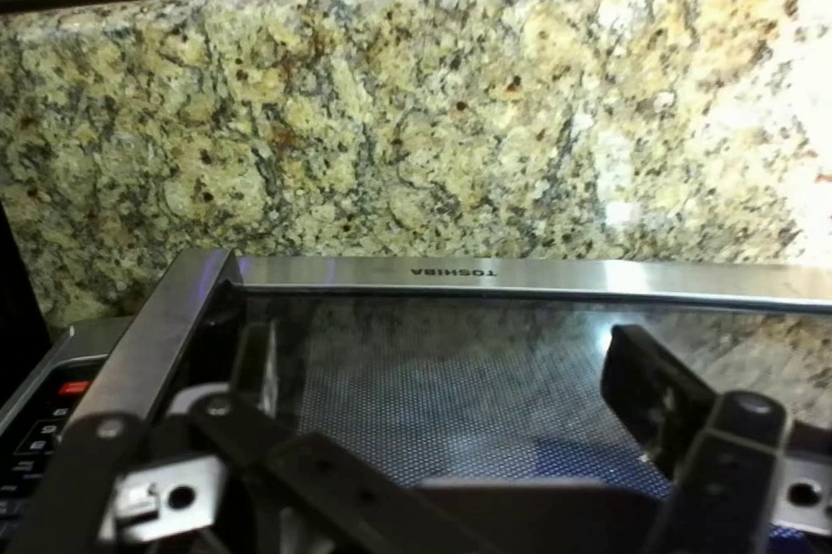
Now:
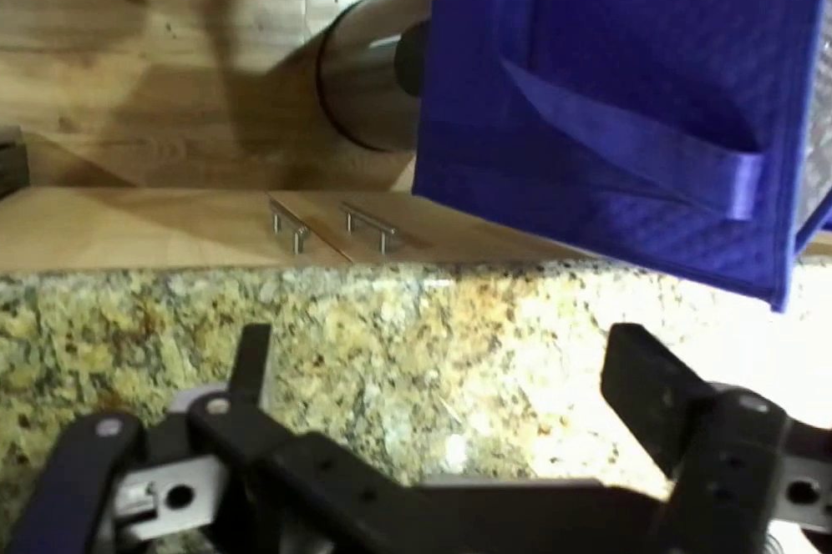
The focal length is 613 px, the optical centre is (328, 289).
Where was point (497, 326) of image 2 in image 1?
[768, 27]
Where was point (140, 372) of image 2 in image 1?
[313, 102]
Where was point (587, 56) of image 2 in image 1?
out of view
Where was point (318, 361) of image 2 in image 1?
[514, 84]
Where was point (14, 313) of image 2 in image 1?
[184, 37]
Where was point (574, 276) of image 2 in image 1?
out of view
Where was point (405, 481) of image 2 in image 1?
[620, 239]
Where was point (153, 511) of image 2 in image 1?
on the gripper
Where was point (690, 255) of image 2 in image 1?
out of view
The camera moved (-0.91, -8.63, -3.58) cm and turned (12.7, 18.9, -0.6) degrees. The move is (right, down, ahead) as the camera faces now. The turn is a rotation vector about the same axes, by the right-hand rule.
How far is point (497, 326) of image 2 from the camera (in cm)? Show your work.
Match in image 1: (768, 27)
Lens distortion: small
Without the rotation = (768, 27) rotated by (-12.7, -18.9, 0.6) degrees = (498, 205)
Disparity in y = 205 - 326 = -121 px
Pixels from centre = 205 - 289 = -84 px
Depth = (focal length × move down - pixels from centre × move ahead) / disparity = (613 × (-8.63) - (-84) × (-3.58)) / (-121) = (-5290.19 - 300.72) / (-121) = -5590.91 / (-121) = 46.2 cm
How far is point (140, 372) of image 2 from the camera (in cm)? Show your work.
Match in image 1: (313, 102)
Lens distortion: small
Without the rotation = (313, 102) rotated by (-12.7, -18.9, 0.6) degrees = (107, 236)
Disparity in y = 236 - 372 = -136 px
Pixels from centre = 236 - 289 = -53 px
Depth = (focal length × move down - pixels from centre × move ahead) / disparity = (613 × (-8.63) - (-53) × (-3.58)) / (-136) = (-5290.19 - 189.74) / (-136) = -5479.93 / (-136) = 40.3 cm
